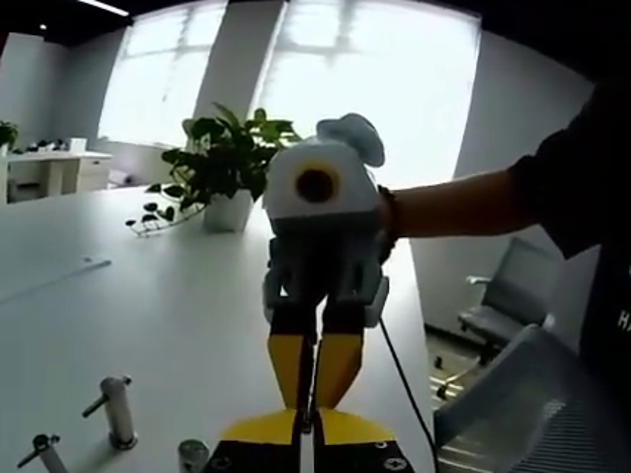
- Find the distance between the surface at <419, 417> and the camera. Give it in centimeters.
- Roughly 31.1 cm.
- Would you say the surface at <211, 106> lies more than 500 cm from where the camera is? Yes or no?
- no
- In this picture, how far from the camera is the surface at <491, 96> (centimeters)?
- It's about 207.4 cm away.
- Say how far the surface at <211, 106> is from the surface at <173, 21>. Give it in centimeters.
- About 172.5 cm.
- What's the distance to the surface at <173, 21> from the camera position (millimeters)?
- 2996 mm.
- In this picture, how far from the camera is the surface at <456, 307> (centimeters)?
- It's roughly 235.8 cm from the lens.
